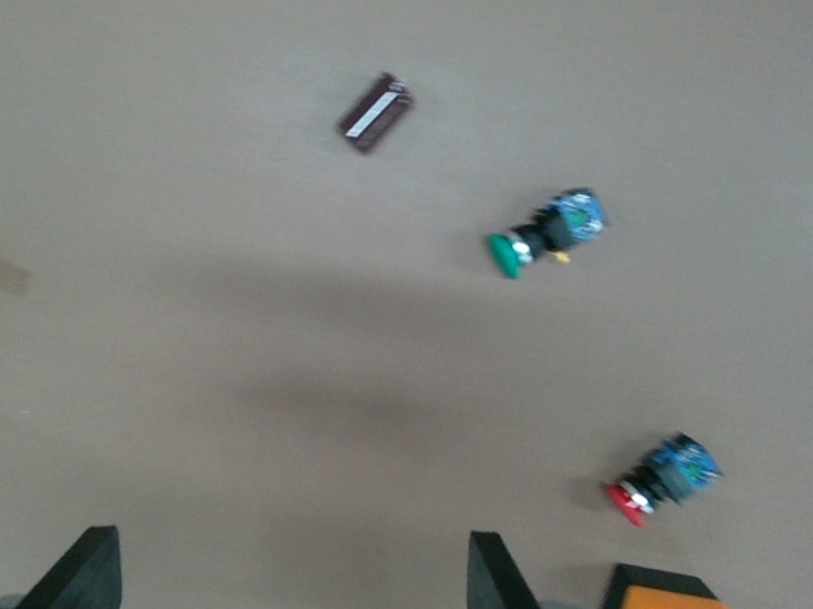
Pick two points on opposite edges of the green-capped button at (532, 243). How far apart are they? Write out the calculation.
True size ≈ 8.4 cm
Opposite edges: (495, 265), (600, 204)
Size in the image = √((600 - 495)² + (265 - 204)²) = 121 px
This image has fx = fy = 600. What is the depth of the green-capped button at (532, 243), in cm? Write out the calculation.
Distance = focal length × true size / size in the image = 600 × 8.4 / 121 = 41.7 cm
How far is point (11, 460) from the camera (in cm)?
52.0
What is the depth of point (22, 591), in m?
0.55
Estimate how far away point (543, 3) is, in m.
0.41
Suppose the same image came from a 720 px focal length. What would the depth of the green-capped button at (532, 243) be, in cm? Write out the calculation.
Distance = focal length × true size / size in the image = 720 × 8.4 / 121 = 50.0 cm
